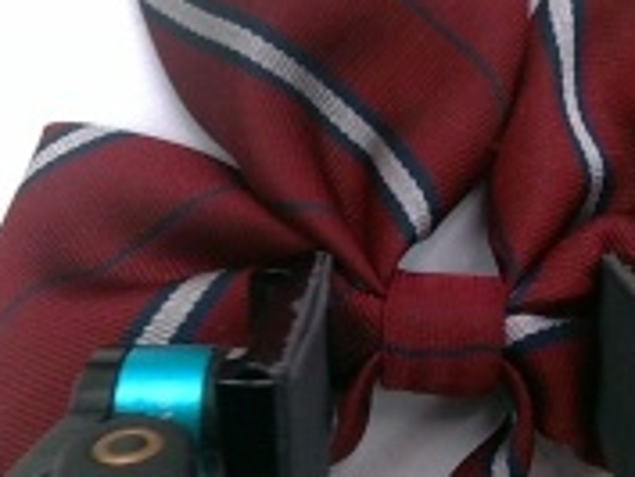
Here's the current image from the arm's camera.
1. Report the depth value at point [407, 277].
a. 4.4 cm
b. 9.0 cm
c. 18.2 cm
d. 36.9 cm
b
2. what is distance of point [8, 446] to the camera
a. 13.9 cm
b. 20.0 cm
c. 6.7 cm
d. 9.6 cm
d
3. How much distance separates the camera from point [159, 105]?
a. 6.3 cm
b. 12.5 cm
b
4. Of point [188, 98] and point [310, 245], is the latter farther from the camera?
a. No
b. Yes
a
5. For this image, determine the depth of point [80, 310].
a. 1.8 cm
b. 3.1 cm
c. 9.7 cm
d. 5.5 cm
c
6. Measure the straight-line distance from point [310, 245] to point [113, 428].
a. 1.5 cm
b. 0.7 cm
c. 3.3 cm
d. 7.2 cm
c
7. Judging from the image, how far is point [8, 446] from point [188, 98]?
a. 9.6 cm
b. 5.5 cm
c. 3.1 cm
b
